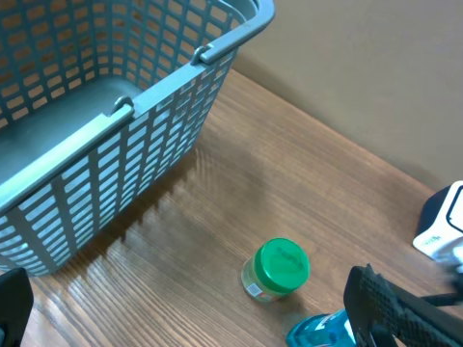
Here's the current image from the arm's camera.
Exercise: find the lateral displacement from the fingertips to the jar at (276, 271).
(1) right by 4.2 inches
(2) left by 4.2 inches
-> (1) right by 4.2 inches
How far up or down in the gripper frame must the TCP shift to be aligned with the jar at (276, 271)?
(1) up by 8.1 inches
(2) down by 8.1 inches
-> (2) down by 8.1 inches
